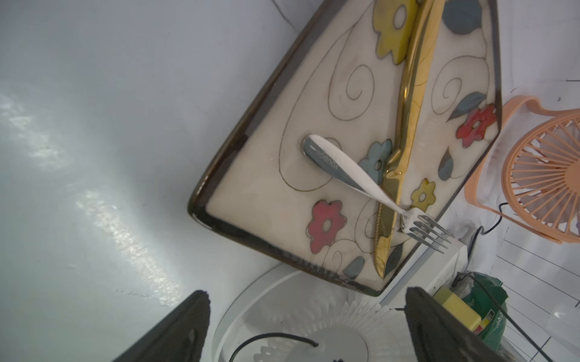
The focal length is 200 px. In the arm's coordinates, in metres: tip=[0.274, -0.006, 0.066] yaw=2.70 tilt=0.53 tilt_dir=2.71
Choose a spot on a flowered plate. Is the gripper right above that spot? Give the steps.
Flowered plate: at (264, 199)
Going straight down, the gripper lands at: (264, 245)
Gap right in the picture ≈ 0.003 m
Gap up in the picture ≈ 0.028 m
Picture right, in the arm's axes = (cos(yaw), sin(yaw)) = (cos(2.70), sin(2.70)) = (-0.904, 0.427)
Picture up, in the arm's axes = (-sin(yaw), cos(yaw)) = (-0.427, -0.904)
Move = gap right × picture right + gap up × picture up = 0.003 × (-0.904, 0.427) + 0.028 × (-0.427, -0.904) = (-0.015, -0.024) m
New position = tip + move = (0.274, -0.006) + (-0.015, -0.024) = (0.259, -0.030) m
Distance to move = √((-0.015)² + (-0.024)²) = 0.028 m
Lined up (within 0.02 m)? 0.028 ≥ 0.02, so no
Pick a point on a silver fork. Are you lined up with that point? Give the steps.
Silver fork: at (417, 224)
Going straight down, the gripper lands at: (264, 245)
Gap right in the picture ≈ 0.153 m
Gap up in the picture ≈ -0.037 m, ignoring height (the point only appears above the landing spot because of the viewpoint)
Picture right, in the arm's axes = (cos(yaw), sin(yaw)) = (cos(2.70), sin(2.70)) = (-0.904, 0.427)
Picture up, in the arm's axes = (-sin(yaw), cos(yaw)) = (-0.427, -0.904)
Move = gap right × picture right + gap up × picture up = 0.153 × (-0.904, 0.427) + (-0.037) × (-0.427, -0.904) = (-0.123, 0.099) m
New position = tip + move = (0.274, -0.006) + (-0.123, 0.099) = (0.151, 0.093) m
Distance to move = √((-0.123)² + 0.099²) = 0.158 m
Lined up (within 0.02 m)? 0.158 ≥ 0.02, so no
